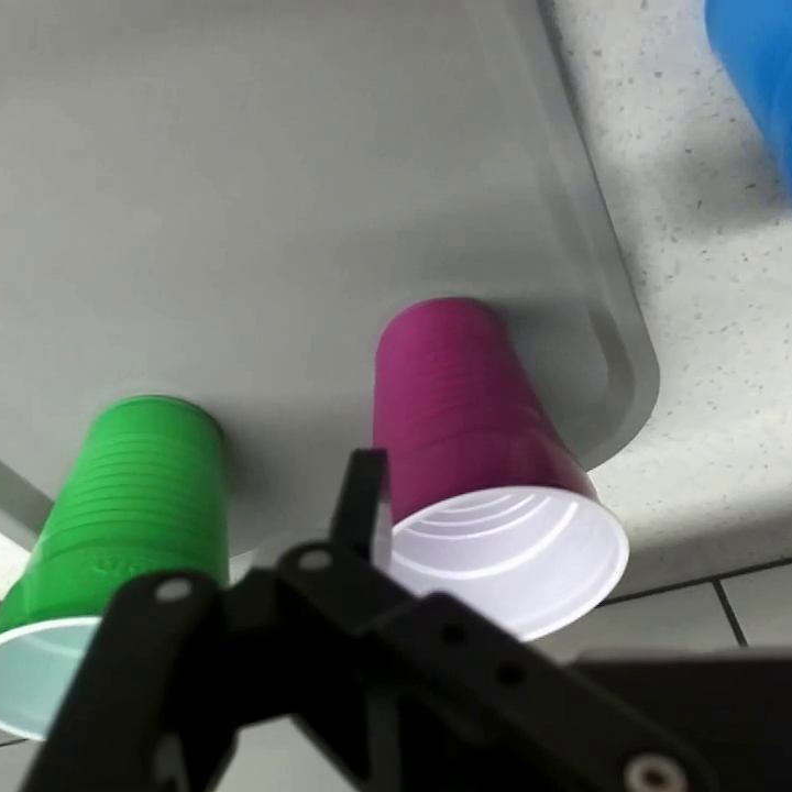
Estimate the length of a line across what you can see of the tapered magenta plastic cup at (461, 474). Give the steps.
Physical size: about 13.4 cm
Edge pixels: (380, 338), (553, 630)
Apparent size = sqrt((553 - 380)^2 + (630 - 338)^2) = 339 px
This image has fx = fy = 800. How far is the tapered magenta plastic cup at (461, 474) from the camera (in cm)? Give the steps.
Distance = focal length * physical size / apparent size = 800 * 13.4 / 339 = 31.6 cm
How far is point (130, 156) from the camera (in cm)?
27.5
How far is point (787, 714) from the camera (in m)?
0.08
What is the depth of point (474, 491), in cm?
23.5
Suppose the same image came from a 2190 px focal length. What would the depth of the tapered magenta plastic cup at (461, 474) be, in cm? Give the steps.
Distance = focal length * physical size / apparent size = 2190 * 13.4 / 339 = 86.6 cm
